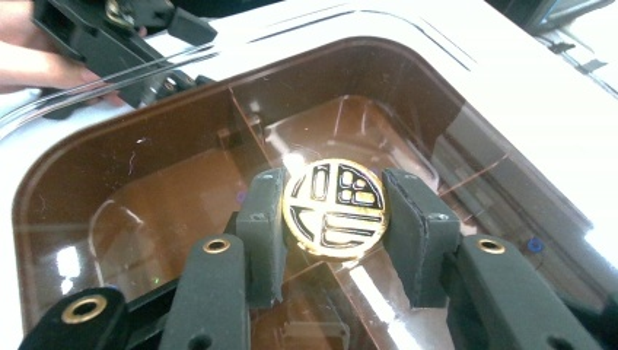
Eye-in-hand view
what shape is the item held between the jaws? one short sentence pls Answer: It is round, like a disc.
Let me know the depth of pixel (64, 274). Answer in m. Just the number. Answer: 0.166
Depth-wise, pixel (133, 318) or the spot at (335, 209): which comes first? Answer: pixel (133, 318)
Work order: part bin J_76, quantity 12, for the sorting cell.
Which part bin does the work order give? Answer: part bin J_76
What is the Euclidean distance between pixel (89, 43) and the spot at (335, 209)? Answer in m. Just the number. Answer: 0.181
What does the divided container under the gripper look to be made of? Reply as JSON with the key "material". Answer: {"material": "plastic"}
Please report the distance between the lens and pixel (91, 267). Answer in m. Just the number. Answer: 0.187
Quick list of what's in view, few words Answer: gripper jaws, gold-and-black emblem piece, brown compartment tray, part of a hand
